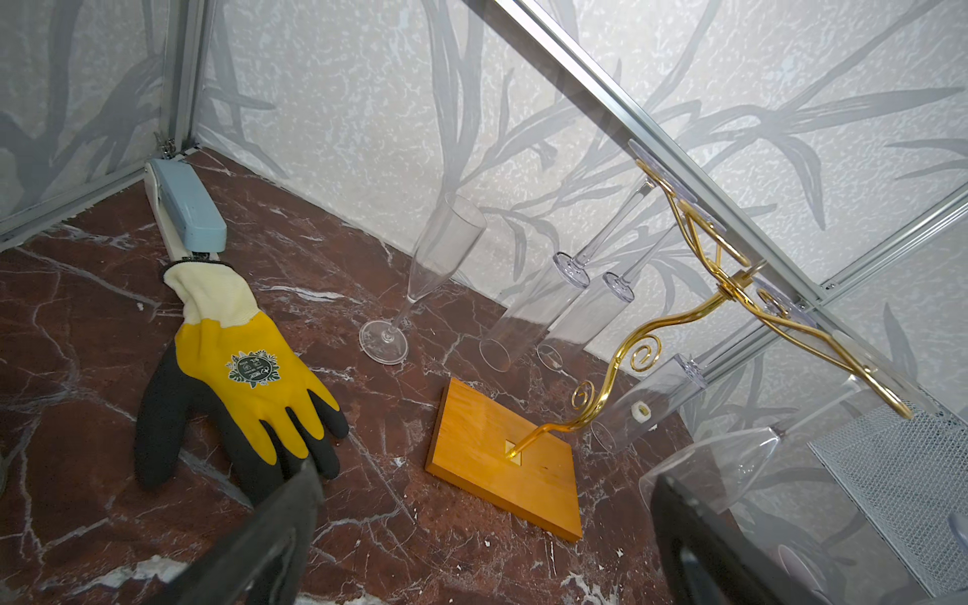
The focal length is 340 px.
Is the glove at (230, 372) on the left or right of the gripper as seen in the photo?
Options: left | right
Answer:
left
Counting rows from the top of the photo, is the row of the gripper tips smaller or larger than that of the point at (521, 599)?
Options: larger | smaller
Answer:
smaller
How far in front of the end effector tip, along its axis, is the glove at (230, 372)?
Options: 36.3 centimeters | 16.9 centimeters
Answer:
16.9 centimeters
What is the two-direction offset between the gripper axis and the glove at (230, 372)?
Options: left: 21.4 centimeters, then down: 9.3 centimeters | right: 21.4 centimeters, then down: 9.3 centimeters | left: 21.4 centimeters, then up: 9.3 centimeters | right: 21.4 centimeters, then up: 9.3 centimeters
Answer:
left: 21.4 centimeters, then down: 9.3 centimeters
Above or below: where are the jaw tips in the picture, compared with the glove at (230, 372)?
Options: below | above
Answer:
below
